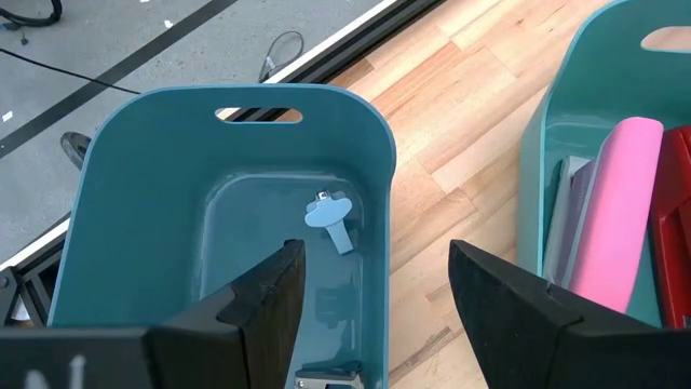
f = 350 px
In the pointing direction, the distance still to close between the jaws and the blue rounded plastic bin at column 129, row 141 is 12.8 cm.
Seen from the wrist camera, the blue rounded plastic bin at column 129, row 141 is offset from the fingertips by 15.3 cm left.
